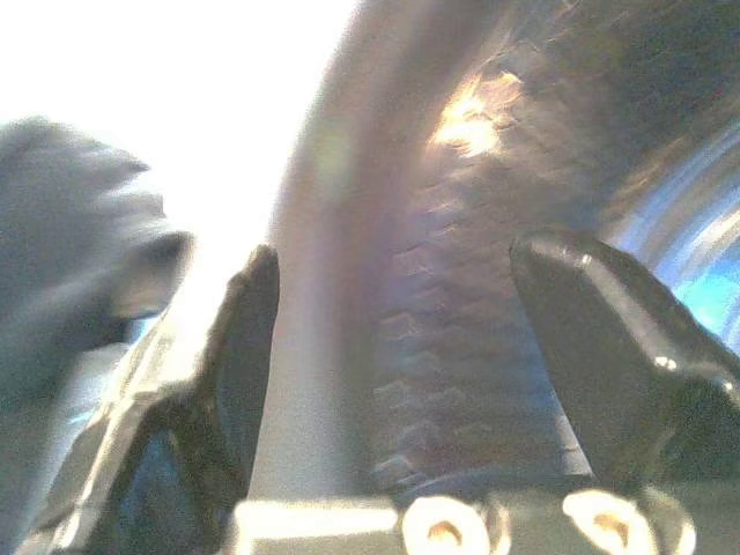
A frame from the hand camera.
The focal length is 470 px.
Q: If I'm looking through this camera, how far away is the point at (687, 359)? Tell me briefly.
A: From the lens, the point at (687, 359) is about 56 mm away.
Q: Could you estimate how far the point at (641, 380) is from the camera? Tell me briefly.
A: The depth of the point at (641, 380) is 61 mm.
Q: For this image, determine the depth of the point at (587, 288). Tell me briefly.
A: The range from the camera to the point at (587, 288) is 71 mm.
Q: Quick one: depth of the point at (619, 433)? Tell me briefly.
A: The point at (619, 433) appears at a camera distance of 66 mm.
